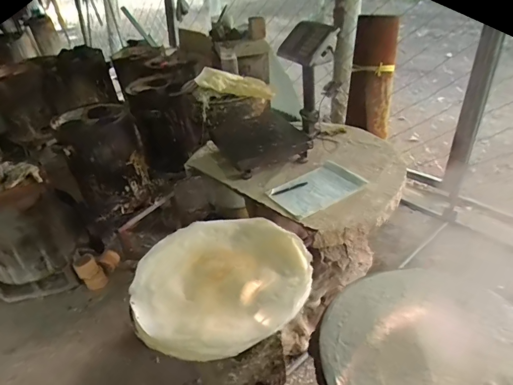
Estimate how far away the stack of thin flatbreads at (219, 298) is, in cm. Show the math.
Endpoints: (128, 290), (311, 289)
Actual size ≈ 41.4 cm
Size in the image = √((311 - 128)² + (290 - 289)²) = 183 px
Focal length ≈ 370 px
Distance from the camera = focal length × actual size / size in the image = 370 × 41.4 / 183 = 83.7 cm
